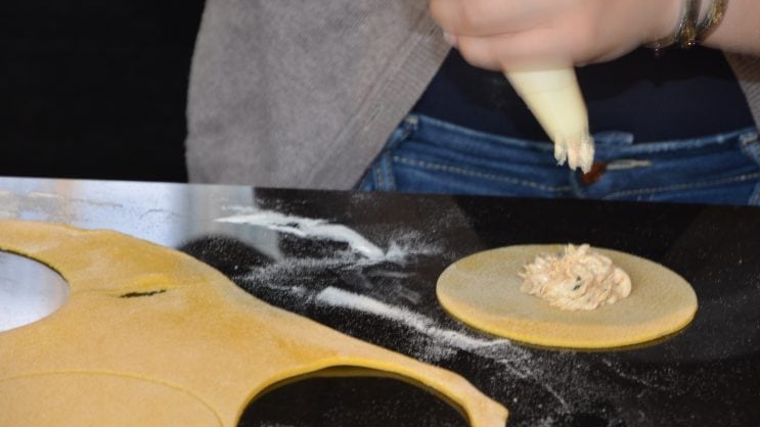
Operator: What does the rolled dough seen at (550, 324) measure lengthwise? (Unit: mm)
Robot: 107 mm
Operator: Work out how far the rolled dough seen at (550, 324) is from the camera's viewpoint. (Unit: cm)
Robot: 79.5 cm
